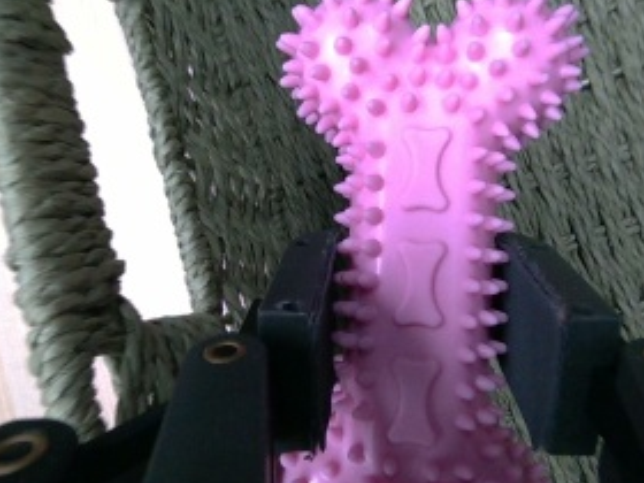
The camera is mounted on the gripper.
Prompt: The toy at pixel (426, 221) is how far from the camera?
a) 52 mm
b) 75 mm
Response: b) 75 mm

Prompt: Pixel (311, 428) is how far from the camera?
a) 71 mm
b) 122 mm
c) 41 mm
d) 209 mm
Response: a) 71 mm

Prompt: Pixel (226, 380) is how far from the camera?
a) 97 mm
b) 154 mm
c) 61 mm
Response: c) 61 mm

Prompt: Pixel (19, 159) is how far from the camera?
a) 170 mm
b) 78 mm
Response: b) 78 mm

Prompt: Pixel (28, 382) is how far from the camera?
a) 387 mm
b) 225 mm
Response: b) 225 mm

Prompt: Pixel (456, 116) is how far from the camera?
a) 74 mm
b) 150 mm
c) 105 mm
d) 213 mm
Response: a) 74 mm

